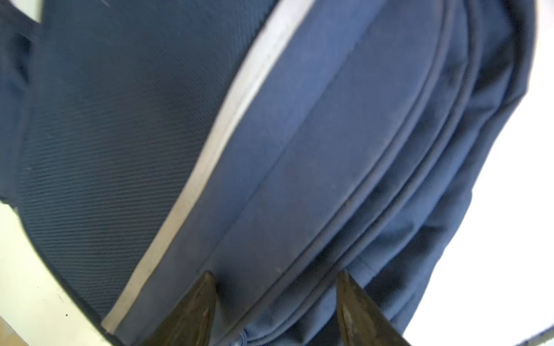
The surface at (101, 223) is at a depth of 10.8 centimetres.
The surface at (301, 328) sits 10.5 centimetres from the camera.
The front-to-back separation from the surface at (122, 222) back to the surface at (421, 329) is 6.9 centimetres.
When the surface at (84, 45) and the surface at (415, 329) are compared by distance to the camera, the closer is the surface at (84, 45).
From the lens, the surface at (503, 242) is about 14.8 centimetres away.
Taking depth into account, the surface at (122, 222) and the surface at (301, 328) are 11.2 centimetres apart.
